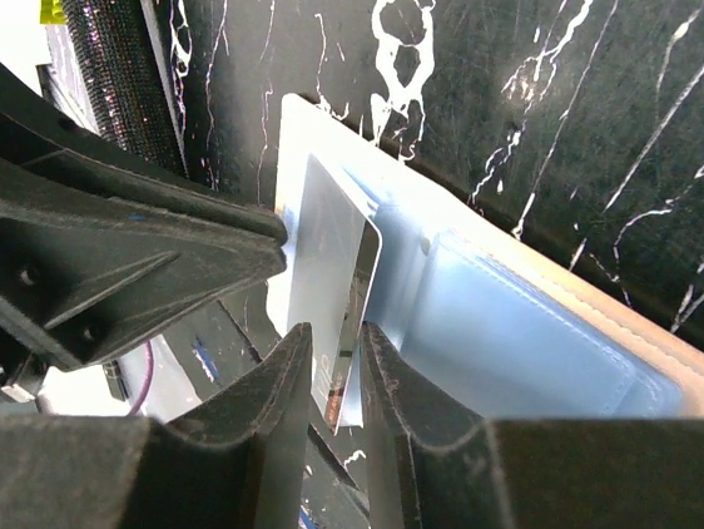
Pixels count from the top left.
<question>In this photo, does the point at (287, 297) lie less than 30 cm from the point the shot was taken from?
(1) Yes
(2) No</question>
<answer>1</answer>
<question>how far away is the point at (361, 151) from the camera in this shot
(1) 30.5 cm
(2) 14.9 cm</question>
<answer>2</answer>
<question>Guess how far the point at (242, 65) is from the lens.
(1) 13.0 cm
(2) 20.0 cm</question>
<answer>2</answer>
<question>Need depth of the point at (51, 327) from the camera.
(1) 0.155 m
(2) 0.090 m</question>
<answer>1</answer>
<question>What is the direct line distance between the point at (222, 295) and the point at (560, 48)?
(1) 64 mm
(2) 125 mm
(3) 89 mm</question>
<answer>2</answer>
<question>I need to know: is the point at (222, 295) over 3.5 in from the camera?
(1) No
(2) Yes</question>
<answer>2</answer>
